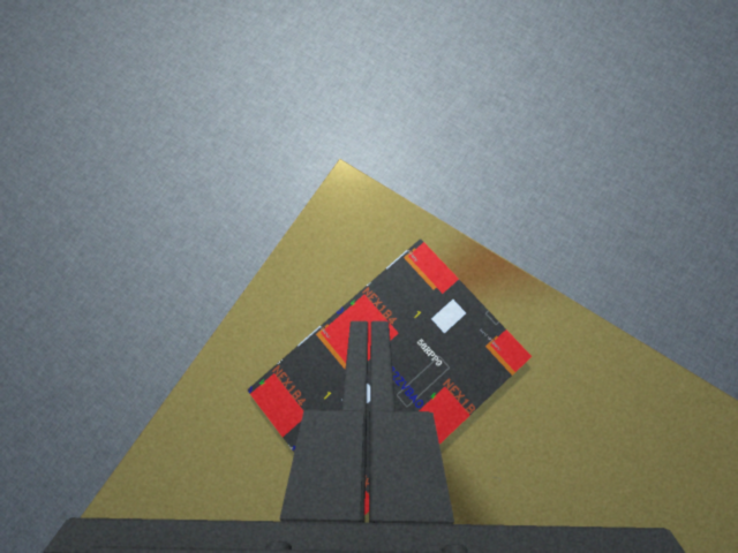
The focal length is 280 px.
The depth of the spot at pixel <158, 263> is 104.9 cm.
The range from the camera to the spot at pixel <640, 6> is 114.0 cm.
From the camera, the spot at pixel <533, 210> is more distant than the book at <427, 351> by 77.0 cm.
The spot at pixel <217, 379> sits 27.3 cm from the camera.
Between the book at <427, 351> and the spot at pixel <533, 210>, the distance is 100.4 cm.
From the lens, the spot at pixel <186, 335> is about 100.6 cm away.
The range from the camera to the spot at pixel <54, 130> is 114.8 cm.
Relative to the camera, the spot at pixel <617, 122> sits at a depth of 106.9 cm.
